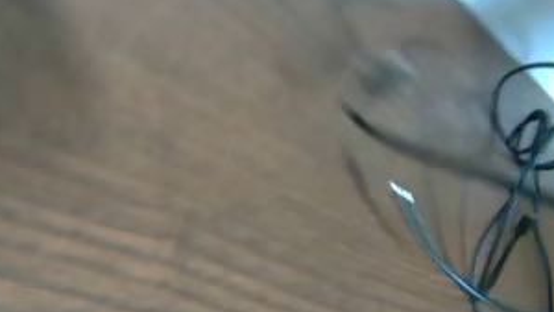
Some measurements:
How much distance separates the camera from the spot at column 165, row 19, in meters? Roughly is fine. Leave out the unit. 0.28
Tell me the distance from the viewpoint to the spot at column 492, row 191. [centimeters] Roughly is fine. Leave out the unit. 57
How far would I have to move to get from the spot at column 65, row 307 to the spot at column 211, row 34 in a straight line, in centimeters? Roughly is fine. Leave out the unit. 15
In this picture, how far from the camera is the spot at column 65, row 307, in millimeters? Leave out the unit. 215
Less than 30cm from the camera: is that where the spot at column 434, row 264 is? no
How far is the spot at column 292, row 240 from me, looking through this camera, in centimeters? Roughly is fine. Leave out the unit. 33
